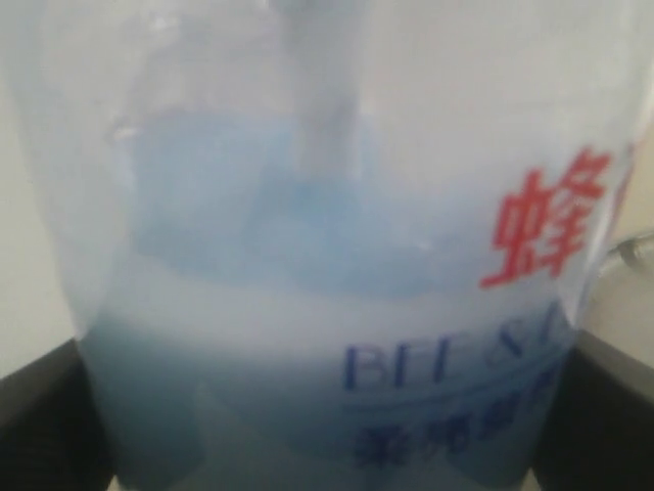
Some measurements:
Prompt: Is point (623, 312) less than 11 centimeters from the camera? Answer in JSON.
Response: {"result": false}

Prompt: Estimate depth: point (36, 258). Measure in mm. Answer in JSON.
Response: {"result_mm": 298}

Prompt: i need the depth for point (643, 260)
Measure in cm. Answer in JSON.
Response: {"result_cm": 24.3}

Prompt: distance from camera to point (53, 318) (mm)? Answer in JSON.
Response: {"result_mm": 313}

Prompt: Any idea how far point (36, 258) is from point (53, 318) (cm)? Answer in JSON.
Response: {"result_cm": 4.1}

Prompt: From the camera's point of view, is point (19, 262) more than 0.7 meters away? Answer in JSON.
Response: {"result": false}

